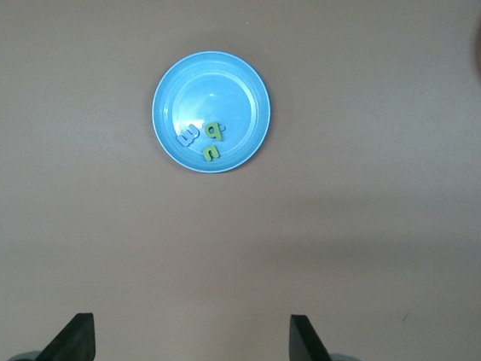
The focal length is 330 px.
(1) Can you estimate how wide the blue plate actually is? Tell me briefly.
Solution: It measures about 19.8 centimeters.
